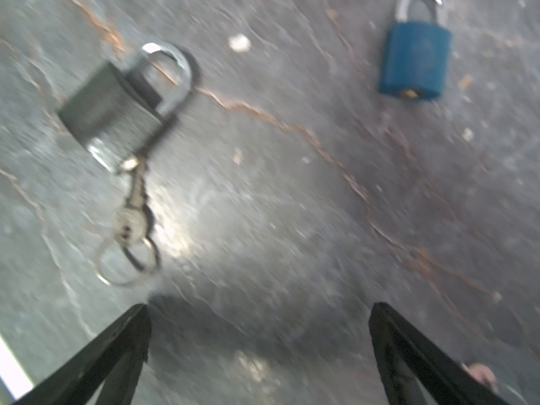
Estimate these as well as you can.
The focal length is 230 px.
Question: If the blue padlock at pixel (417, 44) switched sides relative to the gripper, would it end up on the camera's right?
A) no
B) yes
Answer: A)

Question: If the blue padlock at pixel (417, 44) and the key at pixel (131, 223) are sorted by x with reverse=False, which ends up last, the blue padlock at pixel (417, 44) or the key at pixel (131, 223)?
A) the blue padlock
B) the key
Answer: A)

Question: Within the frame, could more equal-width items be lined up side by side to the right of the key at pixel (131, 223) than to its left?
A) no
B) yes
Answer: B)

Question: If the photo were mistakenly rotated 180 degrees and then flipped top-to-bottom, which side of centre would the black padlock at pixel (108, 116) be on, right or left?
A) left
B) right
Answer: B)

